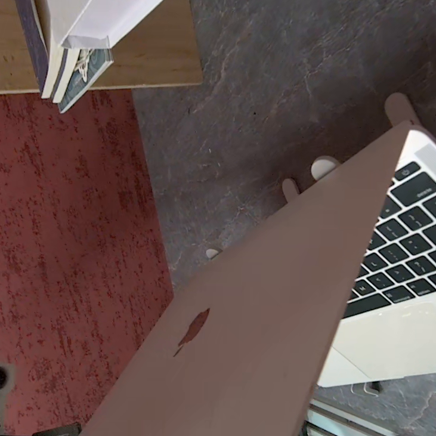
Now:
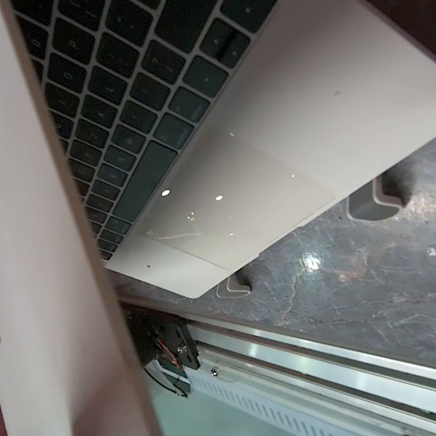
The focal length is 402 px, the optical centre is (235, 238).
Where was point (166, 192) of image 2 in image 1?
[359, 320]
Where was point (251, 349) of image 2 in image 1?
out of view
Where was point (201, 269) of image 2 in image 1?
[350, 368]
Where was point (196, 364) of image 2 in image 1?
out of view
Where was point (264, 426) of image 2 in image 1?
out of view
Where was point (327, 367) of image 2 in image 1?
out of view
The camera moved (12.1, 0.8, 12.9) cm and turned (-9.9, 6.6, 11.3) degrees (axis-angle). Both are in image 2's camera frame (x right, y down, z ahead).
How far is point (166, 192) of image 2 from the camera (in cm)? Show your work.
Match in image 1: (359, 320)
Lens distortion: small, but non-square pixels can throw off triangulation
Estimated depth ≈ 26.1 cm
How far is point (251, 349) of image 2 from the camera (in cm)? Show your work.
Match in image 1: out of view, so can't triangulate
Estimated depth ≈ 41.2 cm
